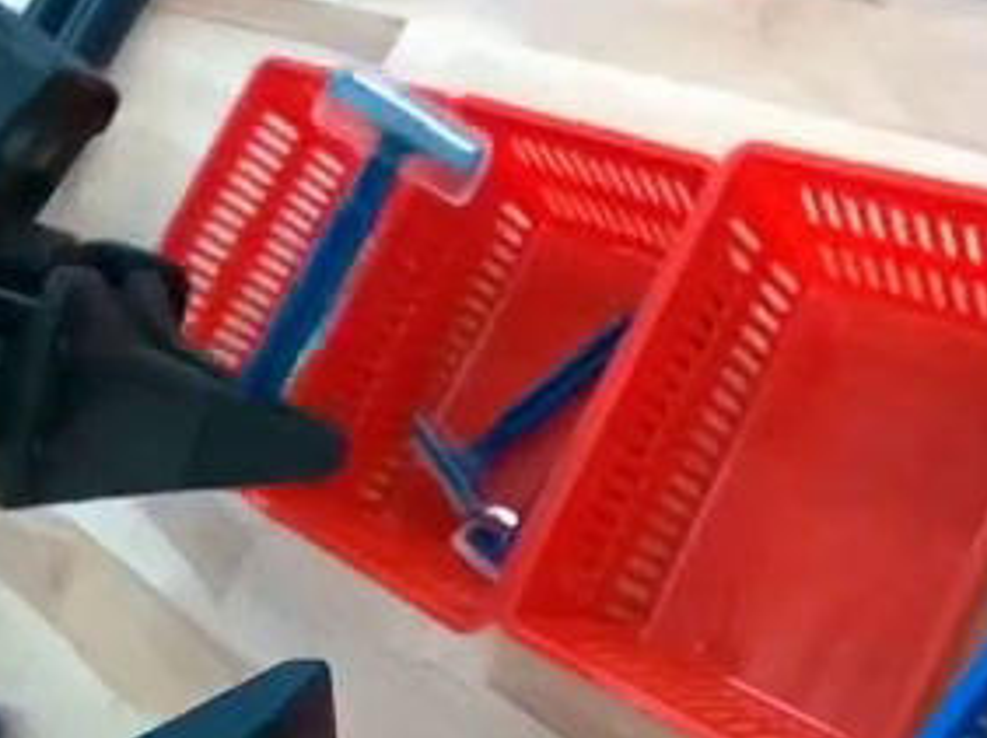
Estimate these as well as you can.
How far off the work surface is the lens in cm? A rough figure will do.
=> 31
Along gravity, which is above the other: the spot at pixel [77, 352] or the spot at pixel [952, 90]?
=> spot at pixel [77, 352]
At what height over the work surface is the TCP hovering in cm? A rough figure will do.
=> 21
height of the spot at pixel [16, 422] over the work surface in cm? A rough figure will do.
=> 16
